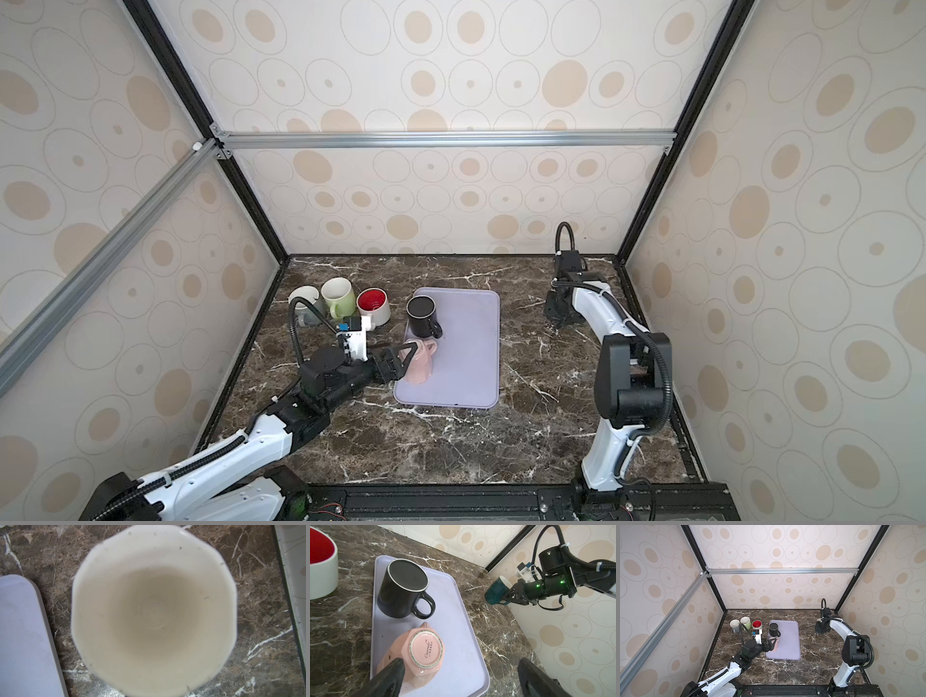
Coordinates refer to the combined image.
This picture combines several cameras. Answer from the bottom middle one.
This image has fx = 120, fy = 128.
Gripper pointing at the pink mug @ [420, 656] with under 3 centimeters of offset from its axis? No
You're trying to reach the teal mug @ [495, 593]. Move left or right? Right
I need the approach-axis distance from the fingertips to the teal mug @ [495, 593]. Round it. 39 centimeters
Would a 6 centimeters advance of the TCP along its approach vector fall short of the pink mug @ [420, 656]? No
